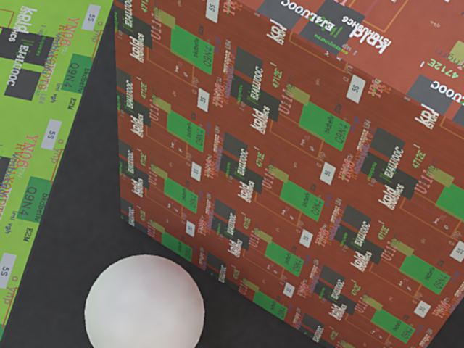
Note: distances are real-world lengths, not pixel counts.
Euclidean pixel <439, 315>–pixel <380, 62>	14 centimeters
the ball near <144, 306> vs pixel <380, 62> farther	The ball near <144, 306>
pixel <164, 110> range from camera	42 centimeters
Euclidean pixel <320, 117>–the ball near <144, 306>	14 centimeters
pixel <439, 315> camera depth	42 centimeters
pixel <367, 14> distance to camera	34 centimeters
distance pixel <433, 180> to pixel <329, 301>	13 centimeters
